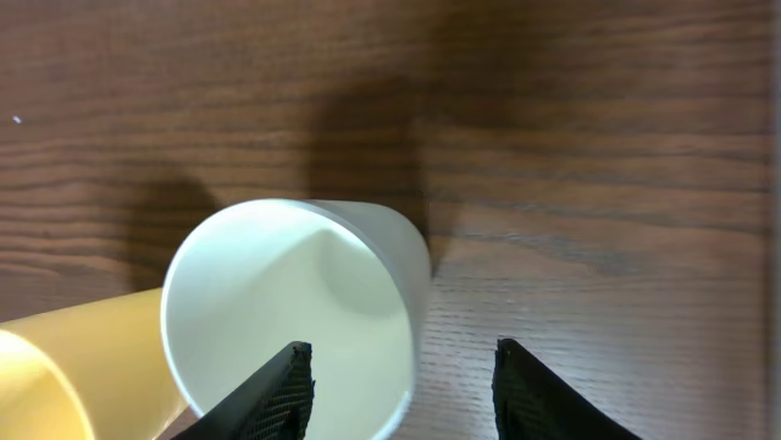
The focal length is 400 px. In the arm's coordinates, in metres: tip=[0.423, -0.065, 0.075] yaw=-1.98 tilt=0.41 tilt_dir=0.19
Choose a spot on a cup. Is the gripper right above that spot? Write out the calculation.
Cup: at (291, 297)
Where the gripper would land: (436, 274)
Gap right in the image ≈ -0.058 m
Gap up in the image ≈ -0.008 m
Image right, in the arm's axes = (cos(yaw), sin(yaw)) = (cos(-1.98), sin(-1.98)) = (-0.398, -0.917)
Image up, in the arm's axes = (-sin(yaw), cos(yaw)) = (0.917, -0.398)
Move = gap right × image right + gap up × image up = -0.058 × (-0.398, -0.917) + (-0.008) × (0.917, -0.398) = (0.016, 0.056) m
Target = tip + move = (0.423, -0.065) + (0.016, 0.056) = (0.439, -0.009) m
Distance to move = √(0.016² + 0.056²) = 0.058 m
Lined up (within 0.02 m)? 0.058 ≥ 0.02, so no
